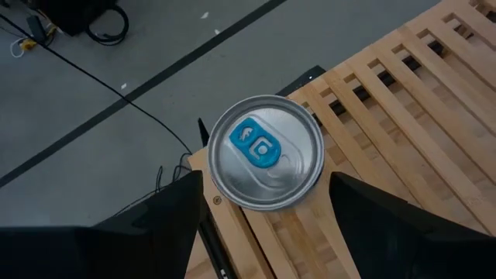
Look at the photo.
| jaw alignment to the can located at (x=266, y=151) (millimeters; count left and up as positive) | (+3, +15) |
